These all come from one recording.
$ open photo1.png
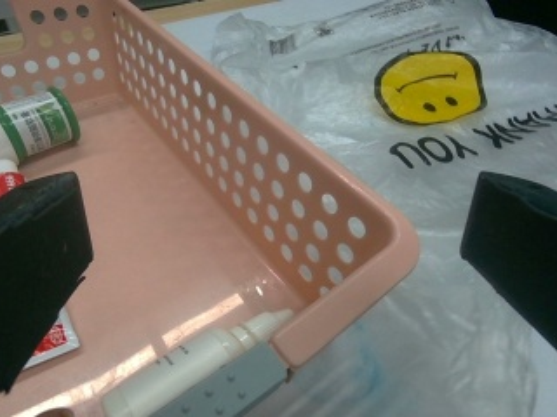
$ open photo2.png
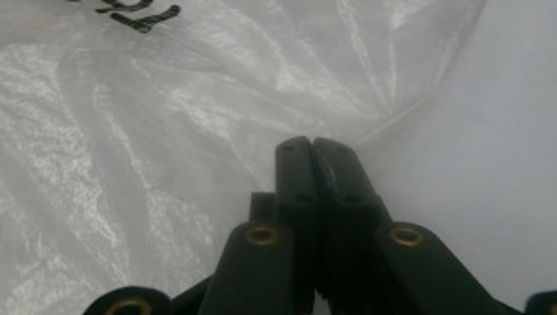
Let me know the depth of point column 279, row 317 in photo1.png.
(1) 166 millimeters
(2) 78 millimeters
1
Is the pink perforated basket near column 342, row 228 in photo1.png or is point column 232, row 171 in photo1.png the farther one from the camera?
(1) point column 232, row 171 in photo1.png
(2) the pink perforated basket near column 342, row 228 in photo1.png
1
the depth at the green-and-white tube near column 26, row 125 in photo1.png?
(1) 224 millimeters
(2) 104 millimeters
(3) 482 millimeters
1
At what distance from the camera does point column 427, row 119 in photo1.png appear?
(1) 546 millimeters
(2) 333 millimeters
2
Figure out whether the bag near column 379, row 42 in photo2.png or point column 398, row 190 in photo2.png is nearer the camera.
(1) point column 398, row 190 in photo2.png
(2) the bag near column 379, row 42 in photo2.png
1
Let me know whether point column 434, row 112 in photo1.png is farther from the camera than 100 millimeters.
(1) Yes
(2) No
1
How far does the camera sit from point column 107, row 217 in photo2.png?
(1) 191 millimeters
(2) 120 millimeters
2
